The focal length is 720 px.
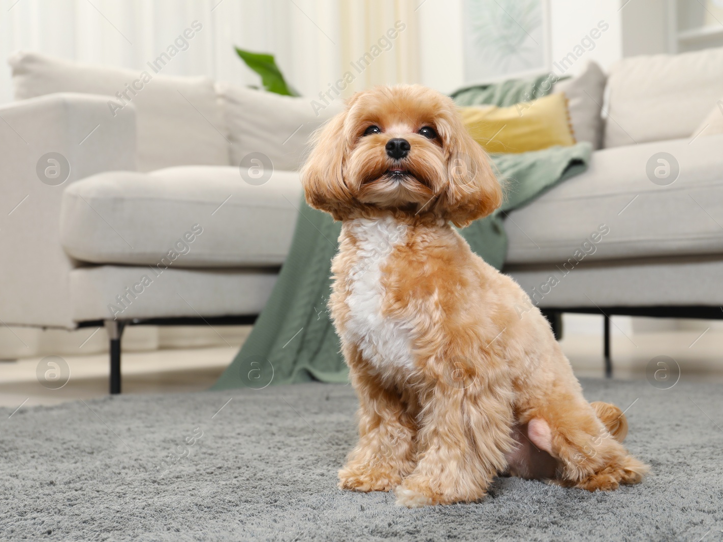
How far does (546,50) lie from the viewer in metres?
4.44

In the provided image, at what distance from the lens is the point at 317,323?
2.24 metres

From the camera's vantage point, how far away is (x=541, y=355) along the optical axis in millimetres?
1068

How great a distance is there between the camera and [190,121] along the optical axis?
2839mm

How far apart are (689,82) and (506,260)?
1.35 metres

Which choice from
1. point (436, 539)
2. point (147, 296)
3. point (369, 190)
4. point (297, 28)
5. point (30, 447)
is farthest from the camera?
point (297, 28)

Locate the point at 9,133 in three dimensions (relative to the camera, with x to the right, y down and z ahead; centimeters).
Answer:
(-103, -40, 210)

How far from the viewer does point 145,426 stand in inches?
60.0

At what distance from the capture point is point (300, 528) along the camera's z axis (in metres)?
0.87

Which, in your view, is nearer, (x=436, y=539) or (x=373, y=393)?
(x=436, y=539)

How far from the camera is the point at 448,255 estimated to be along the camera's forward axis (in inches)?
41.5

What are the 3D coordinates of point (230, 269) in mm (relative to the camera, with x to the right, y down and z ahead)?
(-405, -5, 2215)

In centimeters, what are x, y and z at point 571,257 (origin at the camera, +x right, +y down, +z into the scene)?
(63, -4, 215)

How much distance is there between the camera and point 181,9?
382cm

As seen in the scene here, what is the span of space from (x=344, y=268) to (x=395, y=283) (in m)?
0.09

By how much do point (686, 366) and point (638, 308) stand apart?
0.62 meters

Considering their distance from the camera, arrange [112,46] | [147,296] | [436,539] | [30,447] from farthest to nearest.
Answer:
[112,46] → [147,296] → [30,447] → [436,539]

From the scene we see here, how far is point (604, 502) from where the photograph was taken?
0.95 metres

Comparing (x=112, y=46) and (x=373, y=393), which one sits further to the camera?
(x=112, y=46)

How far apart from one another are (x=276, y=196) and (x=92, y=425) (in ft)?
3.11

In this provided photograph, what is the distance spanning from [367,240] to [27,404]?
49.9 inches

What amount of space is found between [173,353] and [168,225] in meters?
1.73

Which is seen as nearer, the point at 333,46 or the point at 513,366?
the point at 513,366
